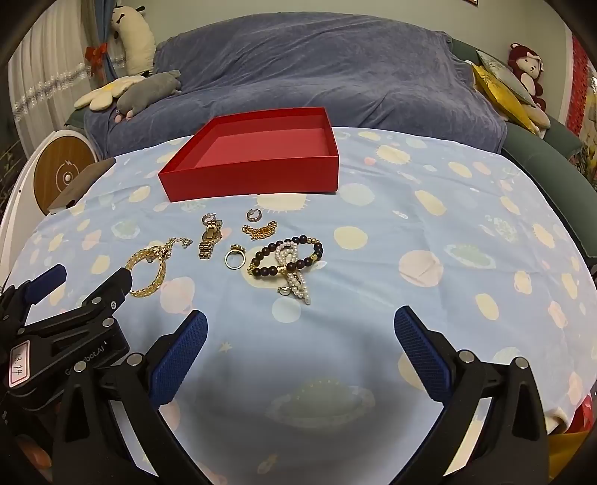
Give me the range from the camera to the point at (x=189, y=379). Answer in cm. 13.9
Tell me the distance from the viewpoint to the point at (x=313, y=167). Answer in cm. 25.5
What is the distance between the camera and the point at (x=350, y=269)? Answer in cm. 20.5
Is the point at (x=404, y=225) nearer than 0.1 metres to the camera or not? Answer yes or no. No.
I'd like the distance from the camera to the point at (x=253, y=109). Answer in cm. 78.6
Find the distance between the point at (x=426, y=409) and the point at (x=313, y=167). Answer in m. 0.263
